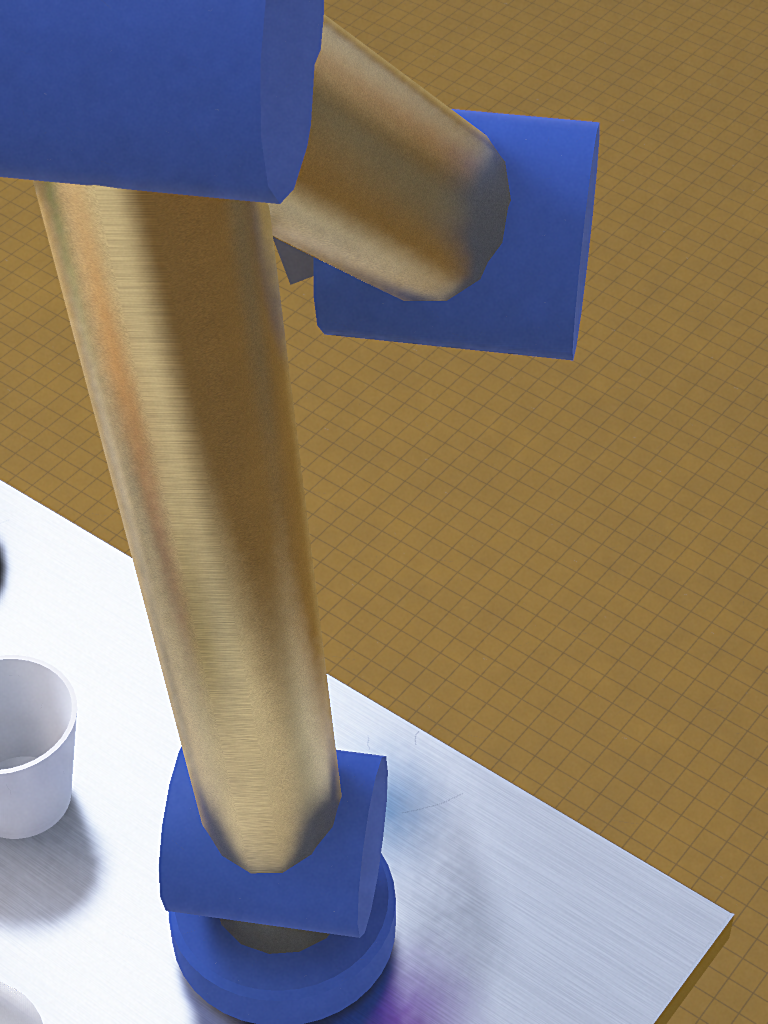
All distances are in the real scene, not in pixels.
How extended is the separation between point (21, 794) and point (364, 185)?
1.918 ft

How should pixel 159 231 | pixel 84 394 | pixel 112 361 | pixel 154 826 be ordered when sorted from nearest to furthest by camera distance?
pixel 159 231, pixel 112 361, pixel 154 826, pixel 84 394

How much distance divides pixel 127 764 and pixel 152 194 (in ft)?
2.26

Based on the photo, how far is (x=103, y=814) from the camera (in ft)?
4.03

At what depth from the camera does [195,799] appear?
1062 millimetres

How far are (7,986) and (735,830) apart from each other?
4.643ft

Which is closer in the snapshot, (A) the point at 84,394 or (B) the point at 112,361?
(B) the point at 112,361

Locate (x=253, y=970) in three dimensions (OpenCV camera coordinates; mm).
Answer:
(-72, 252, 1113)

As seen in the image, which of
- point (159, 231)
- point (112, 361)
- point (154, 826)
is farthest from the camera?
point (154, 826)

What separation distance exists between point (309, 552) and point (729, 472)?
1.80m

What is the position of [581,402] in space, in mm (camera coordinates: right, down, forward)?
(261, -145, 2684)

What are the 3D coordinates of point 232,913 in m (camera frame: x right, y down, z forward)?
(-0.081, 0.214, 1.080)

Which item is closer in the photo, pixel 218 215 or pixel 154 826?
pixel 218 215

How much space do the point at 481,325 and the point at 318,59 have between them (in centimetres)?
19.8

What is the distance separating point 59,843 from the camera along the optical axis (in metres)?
1.21

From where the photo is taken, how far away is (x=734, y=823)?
2220 millimetres

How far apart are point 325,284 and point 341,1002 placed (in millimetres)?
475

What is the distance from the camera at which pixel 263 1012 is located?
1.11 meters

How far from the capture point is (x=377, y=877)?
3.734 ft

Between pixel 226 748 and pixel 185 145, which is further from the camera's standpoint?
pixel 226 748

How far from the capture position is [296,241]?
2.377 feet

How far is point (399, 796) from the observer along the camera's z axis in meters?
1.24

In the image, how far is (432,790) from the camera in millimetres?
1239
